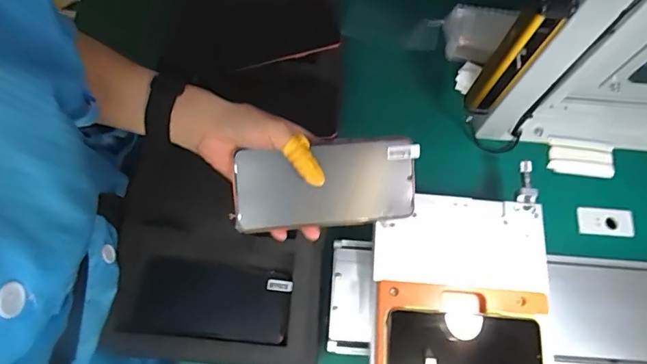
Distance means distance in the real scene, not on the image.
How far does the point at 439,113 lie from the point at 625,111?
248mm

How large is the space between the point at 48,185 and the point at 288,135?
17.7 cm

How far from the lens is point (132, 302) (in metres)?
0.50

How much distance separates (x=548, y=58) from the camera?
51.3cm

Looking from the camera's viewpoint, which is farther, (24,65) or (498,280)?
(498,280)

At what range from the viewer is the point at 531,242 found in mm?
542

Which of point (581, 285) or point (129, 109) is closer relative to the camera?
point (129, 109)

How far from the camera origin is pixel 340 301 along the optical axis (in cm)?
53.9

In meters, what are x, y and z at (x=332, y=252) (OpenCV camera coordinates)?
(0.011, 0.085, 0.567)

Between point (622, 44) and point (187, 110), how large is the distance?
1.515 feet

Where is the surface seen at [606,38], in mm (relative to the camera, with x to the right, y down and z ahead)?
(296, -150, 487)

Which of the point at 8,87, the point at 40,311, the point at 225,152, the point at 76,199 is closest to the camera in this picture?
the point at 8,87

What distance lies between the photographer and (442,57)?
0.72 metres

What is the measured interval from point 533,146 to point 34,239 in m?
0.65

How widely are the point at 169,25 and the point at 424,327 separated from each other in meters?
0.76

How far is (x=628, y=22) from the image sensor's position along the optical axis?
0.46 metres

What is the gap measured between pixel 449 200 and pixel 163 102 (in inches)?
13.37

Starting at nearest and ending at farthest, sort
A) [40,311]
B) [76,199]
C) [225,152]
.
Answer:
[40,311]
[76,199]
[225,152]

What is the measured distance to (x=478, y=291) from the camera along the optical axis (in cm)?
50.6

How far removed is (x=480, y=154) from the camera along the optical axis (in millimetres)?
713

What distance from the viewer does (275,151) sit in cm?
39.6

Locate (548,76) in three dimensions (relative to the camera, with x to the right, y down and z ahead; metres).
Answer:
(0.259, -0.122, 0.537)

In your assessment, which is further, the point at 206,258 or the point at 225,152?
the point at 206,258
